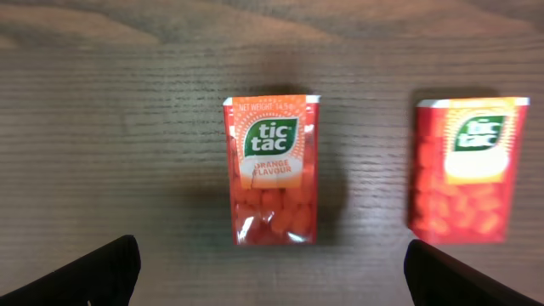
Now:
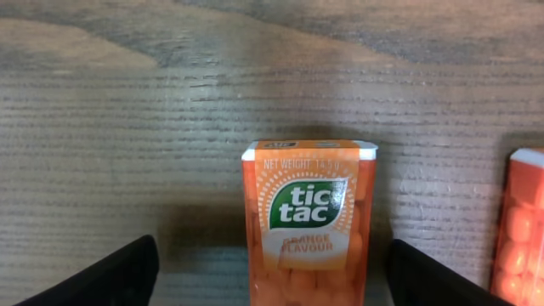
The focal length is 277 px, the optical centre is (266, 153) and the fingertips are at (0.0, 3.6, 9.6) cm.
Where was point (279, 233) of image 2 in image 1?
[252, 160]
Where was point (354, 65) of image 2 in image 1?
[304, 40]
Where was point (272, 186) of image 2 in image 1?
[245, 124]
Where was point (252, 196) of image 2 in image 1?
[231, 133]
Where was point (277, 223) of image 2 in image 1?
[250, 152]
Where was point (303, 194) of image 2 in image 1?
[267, 129]
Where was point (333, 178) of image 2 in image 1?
[289, 117]
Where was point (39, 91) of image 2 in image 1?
[66, 62]
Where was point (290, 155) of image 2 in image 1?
[257, 100]
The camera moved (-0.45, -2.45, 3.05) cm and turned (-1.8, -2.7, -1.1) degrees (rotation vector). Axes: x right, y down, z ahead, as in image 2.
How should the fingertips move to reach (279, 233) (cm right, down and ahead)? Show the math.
Same point in image 1: (252, 160)
Lens distortion: small
Corrected for the turn = (252, 160) rotated by (1.8, 2.7, 1.1) degrees = (265, 151)
Parallax in y = 151 - 233 = -82 px
Pixels from centre = 151 - 153 = -2 px
Depth = (focal length * move down - pixels from centre * move ahead) / parallax = (277 * (-2.45) - (-2) * 3.05) / (-82) = (-678.65 - (-6.1)) / (-82) = -672.55 / (-82) = 8.2 cm
Right of the camera = (x - centre x) * depth / focal length = (279 - 266) * 8.2 / 277 = 0.4 cm
Down from the camera = (y - centre y) * depth / focal length = (233 - 153) * 8.2 / 277 = 2.4 cm
From the fingertips = (right, down, depth) - fingertips = (0.4, 2.4, 8.2) - (0.0, 3.6, 9.6) = (0.4, -1.2, -1.4) cm
Would closing now pinch that exact spot? maybe
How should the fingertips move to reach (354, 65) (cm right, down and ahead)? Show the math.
Same point in image 1: (304, 40)
Lens distortion: small
Corrected for the turn = (304, 40) rotated by (1.8, 2.7, 1.1) degrees = (320, 30)
Parallax in y = 30 - 65 = -35 px
Pixels from centre = 30 - 153 = -123 px
Depth = (focal length * move down - pixels from centre * move ahead) / parallax = (277 * (-2.45) - (-123) * 3.05) / (-35) = (-678.65 - (-375.15)) / (-35) = -303.5 / (-35) = 8.7 cm
Right of the camera = (x - centre x) * depth / focal length = (354 - 266) * 8.7 / 277 = 2.8 cm
Down from the camera = (y - centre y) * depth / focal length = (65 - 153) * 8.7 / 277 = -2.8 cm
From the fingertips = (right, down, depth) - fingertips = (2.8, -2.8, 8.7) - (0.0, 3.6, 9.6) = (2.8, -6.4, -0.9) cm
Would closing now pinch that exact spot? no
